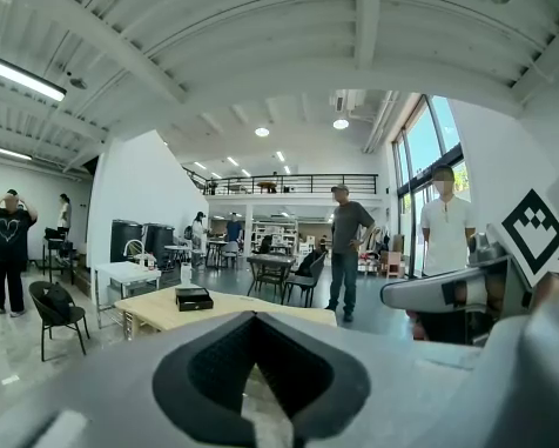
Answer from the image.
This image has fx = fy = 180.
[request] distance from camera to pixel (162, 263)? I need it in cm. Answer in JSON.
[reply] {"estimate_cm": 314.0}
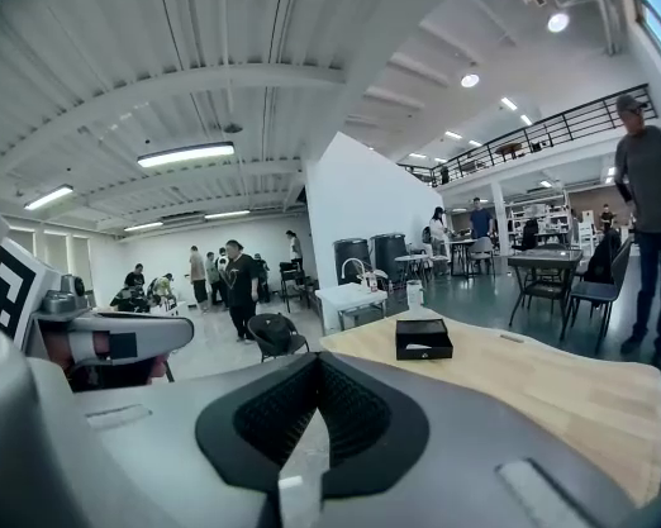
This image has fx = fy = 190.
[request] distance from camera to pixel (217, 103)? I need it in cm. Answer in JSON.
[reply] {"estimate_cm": 139.4}
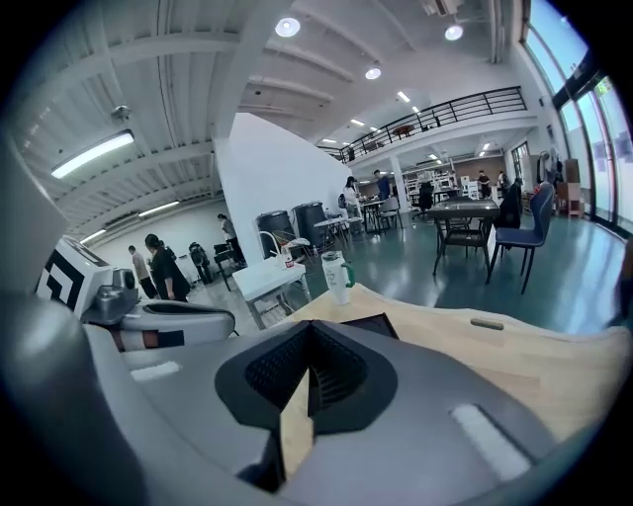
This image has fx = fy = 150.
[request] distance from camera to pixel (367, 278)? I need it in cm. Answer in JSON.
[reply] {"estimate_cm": 165.6}
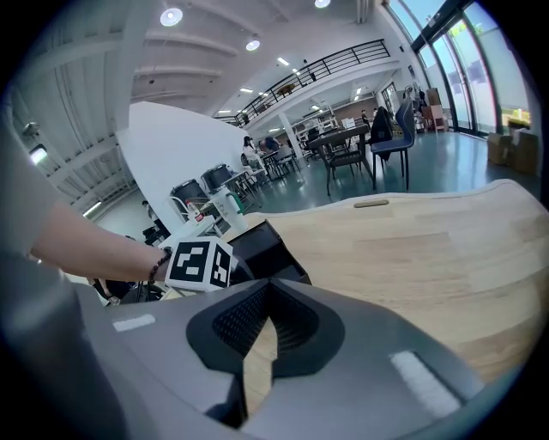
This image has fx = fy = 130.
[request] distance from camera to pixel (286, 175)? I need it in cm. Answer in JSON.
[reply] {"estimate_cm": 361.6}
